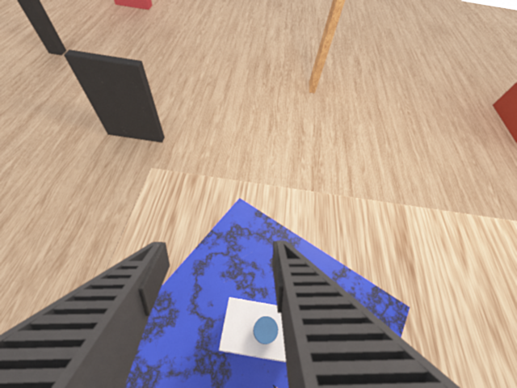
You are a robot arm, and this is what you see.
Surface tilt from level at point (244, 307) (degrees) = 0
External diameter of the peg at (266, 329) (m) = 0.021
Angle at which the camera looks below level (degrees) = 57
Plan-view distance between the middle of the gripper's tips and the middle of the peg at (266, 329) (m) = 0.036
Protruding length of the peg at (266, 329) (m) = 0.010
